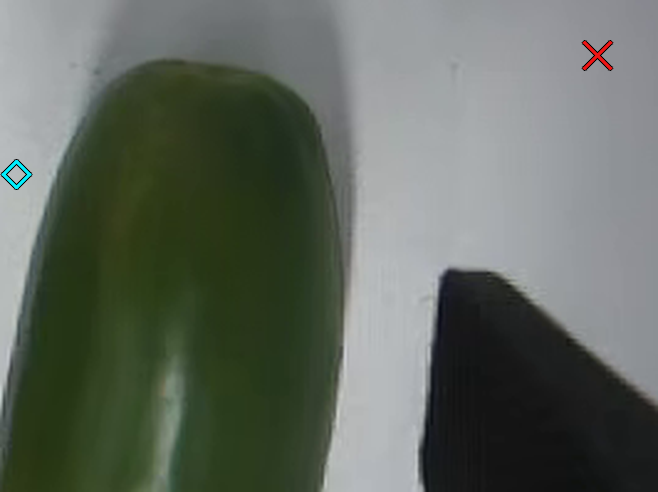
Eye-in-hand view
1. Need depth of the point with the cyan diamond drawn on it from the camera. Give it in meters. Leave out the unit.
0.182
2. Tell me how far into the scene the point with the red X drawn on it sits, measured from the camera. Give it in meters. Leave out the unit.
0.177
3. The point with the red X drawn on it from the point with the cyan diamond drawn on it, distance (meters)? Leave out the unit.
0.087
